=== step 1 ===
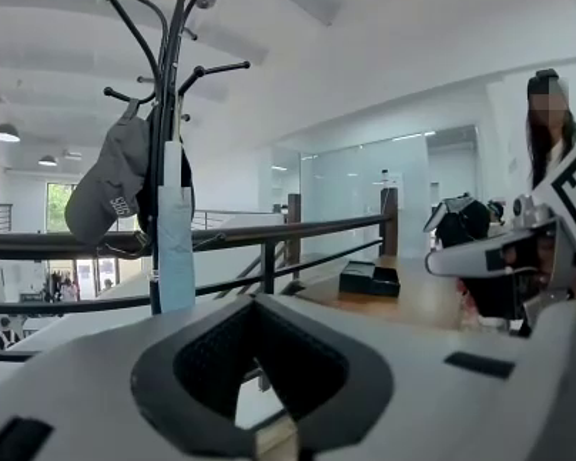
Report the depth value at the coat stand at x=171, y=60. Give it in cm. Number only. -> 34.0
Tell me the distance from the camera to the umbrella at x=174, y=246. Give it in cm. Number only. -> 33.7
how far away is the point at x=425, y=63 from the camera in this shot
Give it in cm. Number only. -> 155.6
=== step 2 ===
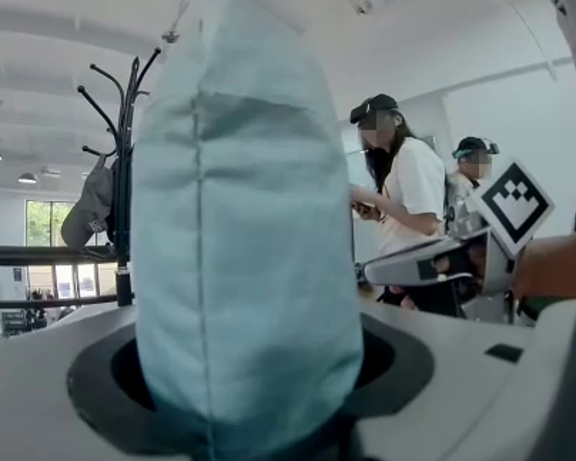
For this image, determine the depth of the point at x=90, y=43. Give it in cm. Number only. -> 157.6
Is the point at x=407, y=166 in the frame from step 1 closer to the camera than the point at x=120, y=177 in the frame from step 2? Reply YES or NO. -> NO
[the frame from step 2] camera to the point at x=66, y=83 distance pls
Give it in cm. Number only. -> 204.1
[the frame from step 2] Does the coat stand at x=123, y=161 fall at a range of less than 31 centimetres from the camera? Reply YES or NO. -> NO
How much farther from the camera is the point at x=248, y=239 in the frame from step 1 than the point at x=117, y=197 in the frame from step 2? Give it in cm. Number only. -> 40.0
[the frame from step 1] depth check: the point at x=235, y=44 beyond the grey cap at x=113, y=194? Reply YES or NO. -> YES
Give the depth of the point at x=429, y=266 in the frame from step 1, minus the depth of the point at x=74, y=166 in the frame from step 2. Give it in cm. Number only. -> -369.0
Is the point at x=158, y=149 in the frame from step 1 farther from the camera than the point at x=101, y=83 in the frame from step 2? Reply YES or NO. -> NO
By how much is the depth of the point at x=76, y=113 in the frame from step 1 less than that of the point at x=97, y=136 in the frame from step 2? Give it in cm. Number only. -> 71.3
